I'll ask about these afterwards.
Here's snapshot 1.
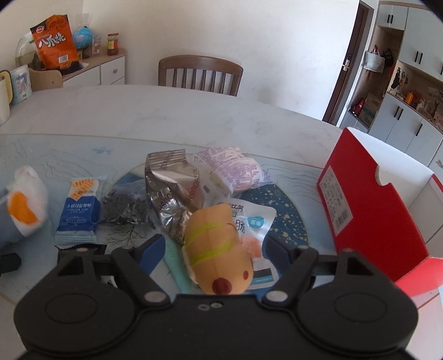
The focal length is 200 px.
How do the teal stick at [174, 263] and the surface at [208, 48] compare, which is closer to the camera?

The teal stick at [174, 263]

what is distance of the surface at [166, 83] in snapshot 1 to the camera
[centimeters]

99.7 centimetres

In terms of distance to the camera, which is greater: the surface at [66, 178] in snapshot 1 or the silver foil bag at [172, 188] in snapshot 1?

The surface at [66, 178] in snapshot 1

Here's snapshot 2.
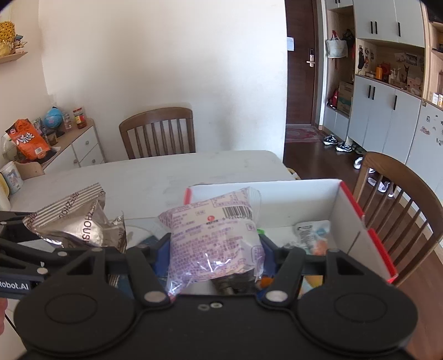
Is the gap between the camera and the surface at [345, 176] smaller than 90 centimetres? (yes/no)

No

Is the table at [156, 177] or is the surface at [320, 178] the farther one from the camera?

The surface at [320, 178]

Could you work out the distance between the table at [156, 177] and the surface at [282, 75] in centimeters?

102.0 centimetres

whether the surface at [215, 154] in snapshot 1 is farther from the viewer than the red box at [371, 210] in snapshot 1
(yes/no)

Yes

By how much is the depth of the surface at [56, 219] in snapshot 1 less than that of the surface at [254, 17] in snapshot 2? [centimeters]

68.2 centimetres

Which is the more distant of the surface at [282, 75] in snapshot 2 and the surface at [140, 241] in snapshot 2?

The surface at [282, 75] in snapshot 2

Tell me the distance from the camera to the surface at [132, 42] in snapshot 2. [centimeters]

90.3 centimetres

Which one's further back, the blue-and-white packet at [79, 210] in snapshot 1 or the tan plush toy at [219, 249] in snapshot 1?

The blue-and-white packet

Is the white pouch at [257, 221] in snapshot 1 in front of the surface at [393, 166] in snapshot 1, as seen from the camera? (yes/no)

Yes

